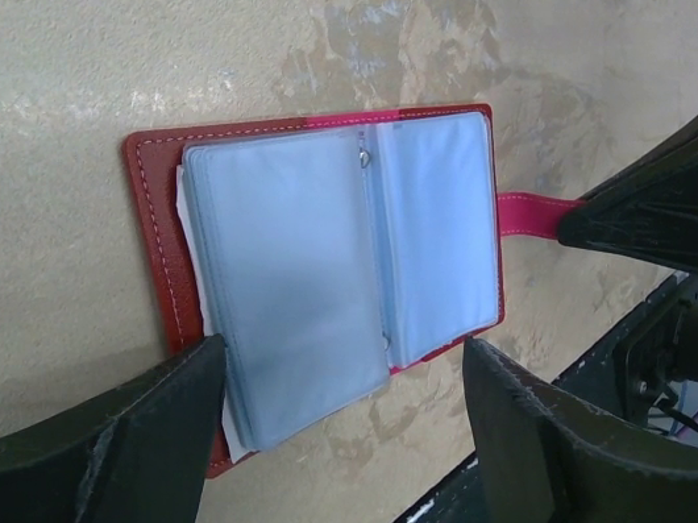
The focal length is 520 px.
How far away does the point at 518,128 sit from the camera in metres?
0.25

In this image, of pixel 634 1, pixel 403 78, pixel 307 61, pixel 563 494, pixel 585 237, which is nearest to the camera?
pixel 563 494

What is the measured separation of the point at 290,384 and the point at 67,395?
6.3 cm

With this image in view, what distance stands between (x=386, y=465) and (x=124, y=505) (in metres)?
0.15

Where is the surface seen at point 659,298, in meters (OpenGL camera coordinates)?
(0.254, -0.030, -0.406)

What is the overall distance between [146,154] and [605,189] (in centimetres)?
18.7

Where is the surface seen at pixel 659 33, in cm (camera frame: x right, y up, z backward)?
(22.3, 16.4, -35.7)

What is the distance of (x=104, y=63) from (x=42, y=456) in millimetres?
100

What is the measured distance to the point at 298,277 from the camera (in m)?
0.17

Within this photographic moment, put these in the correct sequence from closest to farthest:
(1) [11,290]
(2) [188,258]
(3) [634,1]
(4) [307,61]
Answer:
(1) [11,290], (2) [188,258], (4) [307,61], (3) [634,1]

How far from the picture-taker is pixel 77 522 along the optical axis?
7.3 centimetres

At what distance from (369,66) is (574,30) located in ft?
0.53

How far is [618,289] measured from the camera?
14.13 inches

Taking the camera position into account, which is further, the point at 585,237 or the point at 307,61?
the point at 585,237

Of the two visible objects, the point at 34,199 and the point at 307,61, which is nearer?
the point at 34,199

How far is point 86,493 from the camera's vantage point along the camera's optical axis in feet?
0.25

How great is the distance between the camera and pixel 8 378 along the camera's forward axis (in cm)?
12.6

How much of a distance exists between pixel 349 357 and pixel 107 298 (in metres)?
0.08

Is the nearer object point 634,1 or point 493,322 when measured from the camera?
point 493,322

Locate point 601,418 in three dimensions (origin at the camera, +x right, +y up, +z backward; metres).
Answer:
(0.043, -0.027, -0.086)

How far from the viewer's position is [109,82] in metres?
0.13

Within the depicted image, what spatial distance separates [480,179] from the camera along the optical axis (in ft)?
0.72

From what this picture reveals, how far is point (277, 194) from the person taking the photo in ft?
0.52
